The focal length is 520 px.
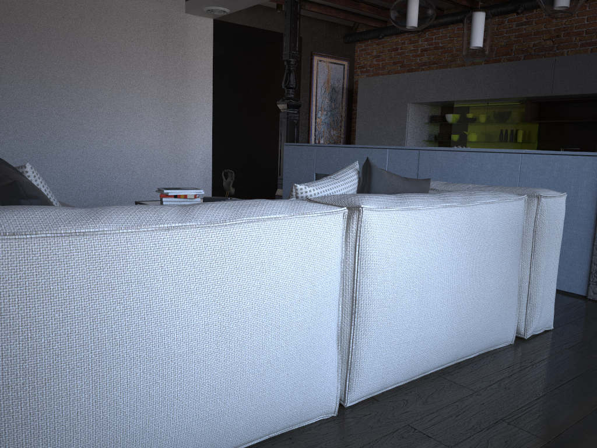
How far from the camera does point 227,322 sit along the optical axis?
1.25 metres

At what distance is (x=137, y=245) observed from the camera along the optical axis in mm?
1129

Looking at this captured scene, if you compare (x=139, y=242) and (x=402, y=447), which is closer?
(x=139, y=242)

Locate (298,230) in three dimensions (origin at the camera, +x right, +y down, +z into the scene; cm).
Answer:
(0, 1, 141)

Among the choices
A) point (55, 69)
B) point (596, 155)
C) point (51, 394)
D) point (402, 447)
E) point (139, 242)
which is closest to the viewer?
point (51, 394)

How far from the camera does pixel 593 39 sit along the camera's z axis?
18.5 feet

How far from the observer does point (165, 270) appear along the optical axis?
116 cm

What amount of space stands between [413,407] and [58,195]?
17.4 ft

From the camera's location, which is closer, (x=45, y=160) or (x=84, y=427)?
(x=84, y=427)

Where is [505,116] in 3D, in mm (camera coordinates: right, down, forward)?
(2435, -1300, 6092)

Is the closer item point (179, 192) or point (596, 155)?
point (596, 155)

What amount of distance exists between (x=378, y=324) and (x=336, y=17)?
21.2 ft

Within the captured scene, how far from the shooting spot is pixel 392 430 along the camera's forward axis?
1526 mm

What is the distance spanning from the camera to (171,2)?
6378 millimetres

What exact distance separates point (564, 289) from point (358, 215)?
213cm

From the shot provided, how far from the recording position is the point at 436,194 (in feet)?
6.49

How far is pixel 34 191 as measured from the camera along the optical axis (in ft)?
4.84

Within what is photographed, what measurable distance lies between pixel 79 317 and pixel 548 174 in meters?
2.90

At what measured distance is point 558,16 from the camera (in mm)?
3269

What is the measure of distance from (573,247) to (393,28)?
5.28 metres

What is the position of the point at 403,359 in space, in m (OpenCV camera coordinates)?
(0.35, 0.44, 1.73)

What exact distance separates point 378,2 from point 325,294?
630 centimetres

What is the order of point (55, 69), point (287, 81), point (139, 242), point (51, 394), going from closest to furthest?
point (51, 394) → point (139, 242) → point (287, 81) → point (55, 69)
